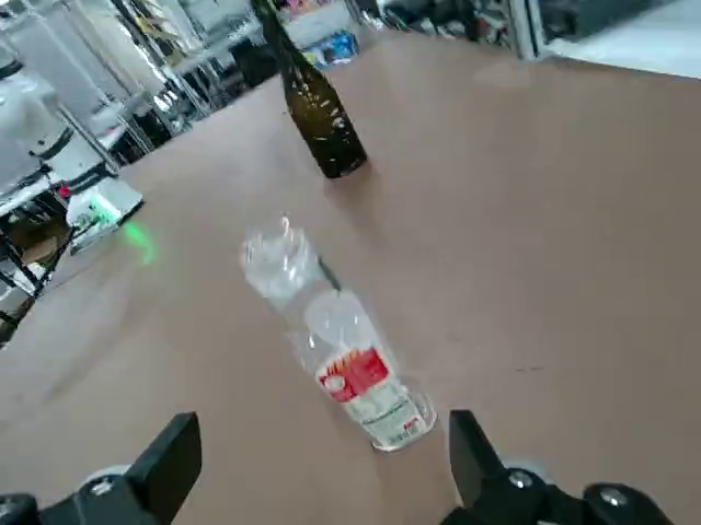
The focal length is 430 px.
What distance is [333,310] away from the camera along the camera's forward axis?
9.99 inches

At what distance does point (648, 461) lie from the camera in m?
0.252

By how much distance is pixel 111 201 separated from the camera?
3.656 feet

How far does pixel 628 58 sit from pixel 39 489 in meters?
0.949

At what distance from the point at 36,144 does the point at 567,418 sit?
121.6cm

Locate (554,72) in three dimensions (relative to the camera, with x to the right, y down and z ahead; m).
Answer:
(0.324, -0.307, 0.672)

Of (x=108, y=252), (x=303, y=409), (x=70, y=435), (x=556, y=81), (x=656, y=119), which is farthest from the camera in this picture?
(x=108, y=252)

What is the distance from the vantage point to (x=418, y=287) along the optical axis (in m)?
0.453

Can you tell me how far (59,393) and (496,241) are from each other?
0.656m

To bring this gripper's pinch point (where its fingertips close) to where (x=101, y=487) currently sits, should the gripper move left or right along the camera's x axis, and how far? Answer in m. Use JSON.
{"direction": "left", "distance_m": 0.048}

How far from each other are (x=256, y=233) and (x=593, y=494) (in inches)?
26.75

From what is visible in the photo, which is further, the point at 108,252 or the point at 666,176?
the point at 108,252

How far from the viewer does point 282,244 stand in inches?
9.78

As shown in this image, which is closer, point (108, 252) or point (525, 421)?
point (525, 421)

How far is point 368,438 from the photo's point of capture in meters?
0.347

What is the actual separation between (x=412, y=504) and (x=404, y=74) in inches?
37.44

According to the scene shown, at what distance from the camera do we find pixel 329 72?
1381 millimetres

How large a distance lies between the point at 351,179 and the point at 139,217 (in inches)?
27.74

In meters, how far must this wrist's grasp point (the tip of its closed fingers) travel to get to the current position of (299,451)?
0.241

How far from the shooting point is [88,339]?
0.718 m

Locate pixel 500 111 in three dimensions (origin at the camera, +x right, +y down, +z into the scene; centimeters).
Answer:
(23.2, -24.0, 66.0)

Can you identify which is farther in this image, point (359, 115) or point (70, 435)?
point (359, 115)

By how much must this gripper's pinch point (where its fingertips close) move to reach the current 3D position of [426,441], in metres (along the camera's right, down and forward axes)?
(0.066, 0.081, 0.169)

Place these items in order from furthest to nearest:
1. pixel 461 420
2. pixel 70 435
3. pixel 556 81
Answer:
pixel 556 81
pixel 70 435
pixel 461 420

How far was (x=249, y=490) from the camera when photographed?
36.1 centimetres

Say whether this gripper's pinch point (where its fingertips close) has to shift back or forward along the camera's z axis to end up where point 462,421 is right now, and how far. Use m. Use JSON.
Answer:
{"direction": "back", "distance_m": 0.028}

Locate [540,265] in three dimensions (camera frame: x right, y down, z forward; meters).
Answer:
(0.178, 0.001, 0.400)
